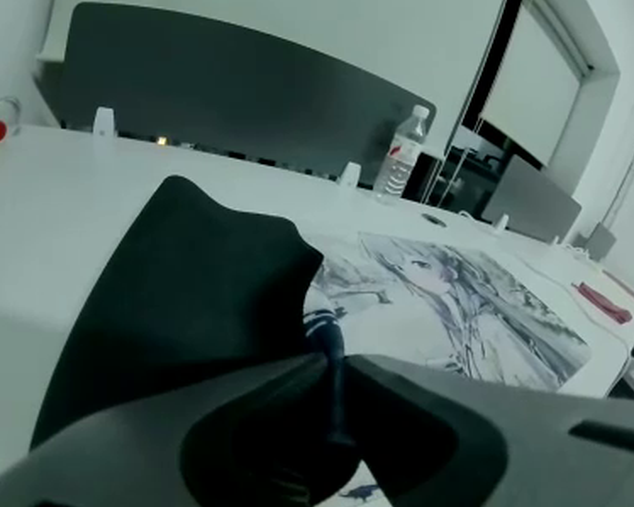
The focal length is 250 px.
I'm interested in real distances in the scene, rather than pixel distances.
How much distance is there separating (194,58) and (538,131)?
1.488 metres

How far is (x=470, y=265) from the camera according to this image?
1.345ft

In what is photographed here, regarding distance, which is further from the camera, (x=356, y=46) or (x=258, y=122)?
(x=356, y=46)

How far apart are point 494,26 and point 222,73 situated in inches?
36.25

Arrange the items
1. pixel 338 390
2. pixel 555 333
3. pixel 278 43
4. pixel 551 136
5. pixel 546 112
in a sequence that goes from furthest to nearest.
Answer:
pixel 551 136 → pixel 546 112 → pixel 278 43 → pixel 555 333 → pixel 338 390

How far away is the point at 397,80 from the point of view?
62.8 centimetres

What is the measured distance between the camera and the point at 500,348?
23.2 centimetres

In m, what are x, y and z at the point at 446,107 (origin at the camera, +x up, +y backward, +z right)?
(0.491, -0.718, 0.434)

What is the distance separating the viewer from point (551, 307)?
36.5cm

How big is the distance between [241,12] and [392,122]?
0.452 metres

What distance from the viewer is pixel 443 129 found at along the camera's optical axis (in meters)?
0.763

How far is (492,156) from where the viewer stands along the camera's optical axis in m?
1.016

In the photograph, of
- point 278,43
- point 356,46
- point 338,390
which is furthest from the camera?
point 356,46

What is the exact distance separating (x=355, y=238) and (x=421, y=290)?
0.119 metres

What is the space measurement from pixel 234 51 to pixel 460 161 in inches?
35.95

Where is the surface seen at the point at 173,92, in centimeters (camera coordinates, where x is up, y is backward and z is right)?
(29.2, -39.1, -27.1)

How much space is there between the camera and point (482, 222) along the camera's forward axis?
30.54 inches

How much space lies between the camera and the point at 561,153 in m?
1.010

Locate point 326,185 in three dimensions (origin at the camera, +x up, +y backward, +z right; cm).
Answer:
(14.6, -53.6, 1.9)

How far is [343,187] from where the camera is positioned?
56.7 centimetres

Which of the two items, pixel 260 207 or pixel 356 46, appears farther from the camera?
pixel 356 46

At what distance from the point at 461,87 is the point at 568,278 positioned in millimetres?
717

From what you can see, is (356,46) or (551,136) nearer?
(356,46)
